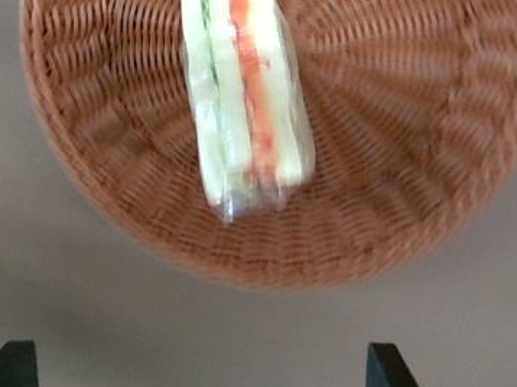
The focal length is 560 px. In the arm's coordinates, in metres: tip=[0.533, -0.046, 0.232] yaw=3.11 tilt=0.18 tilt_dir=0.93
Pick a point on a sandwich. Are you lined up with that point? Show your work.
Sandwich: pixel (244, 77)
Going straight down, the gripper lands at: (245, 209)
Error right in the image ≈ -0.001 m
Error up in the image ≈ 0.060 m
Image right, in the arm's axes = (cos(yaw), sin(yaw)) = (cos(3.11), sin(3.11)) = (-1.000, 0.032)
Image up, in the arm's axes = (-sin(yaw), cos(yaw)) = (-0.032, -1.000)
Move = error right * image right + error up * image up = -0.001 * (-1.000, 0.032) + 0.060 * (-0.032, -1.000) = (-0.001, -0.060) m
New position = tip + move = (0.533, -0.046) + (-0.001, -0.060) = (0.532, -0.106) m
Distance to move = sqrt((-0.001)^2 + (-0.060)^2) = 0.060 m
Lined up (within 0.02 m)? 0.060 >= 0.02, so no
